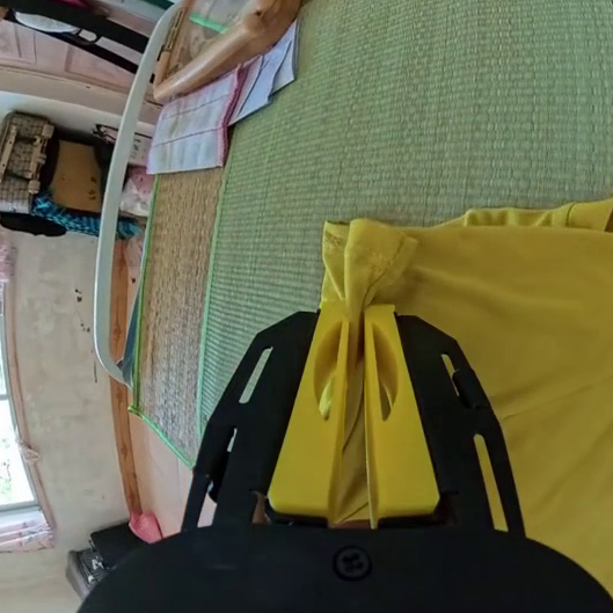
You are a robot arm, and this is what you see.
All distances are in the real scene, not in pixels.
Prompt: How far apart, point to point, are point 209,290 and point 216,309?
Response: 3.6 centimetres or so.

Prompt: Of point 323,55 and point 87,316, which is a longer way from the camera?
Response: The more distant is point 87,316.

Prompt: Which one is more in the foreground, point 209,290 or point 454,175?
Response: Point 454,175 is nearer the lens.

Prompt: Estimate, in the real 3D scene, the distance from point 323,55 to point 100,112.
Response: ~172.7 centimetres

